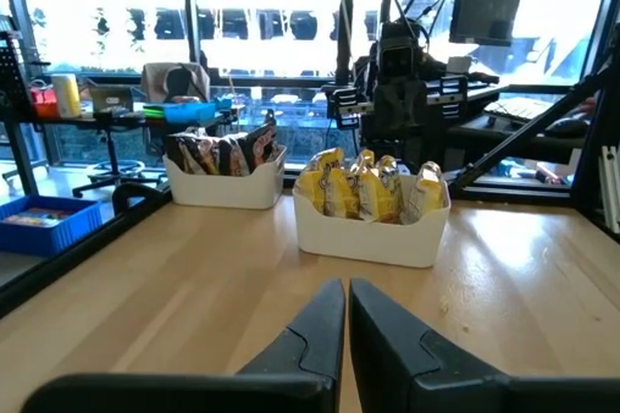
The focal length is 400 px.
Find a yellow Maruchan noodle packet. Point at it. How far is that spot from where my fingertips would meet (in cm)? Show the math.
Where the fingertips would meet: at (342, 293), depth ≈ 11.0 cm
Yellow Maruchan noodle packet: at (342, 194), depth ≈ 49.1 cm
Ahead = object depth - fingertip depth = 49.1 - 11.0 = 38.1 cm
Right of the fingertips ≈ 3.5 cm
Down from the fingertips ≈ -5.5 cm
Distance = √(ahead² + right² + down²) = √(38.1² + 3.5² + (-5.5)²) = 38.7 cm
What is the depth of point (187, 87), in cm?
306.3
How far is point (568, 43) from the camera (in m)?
2.821
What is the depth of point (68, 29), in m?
3.305
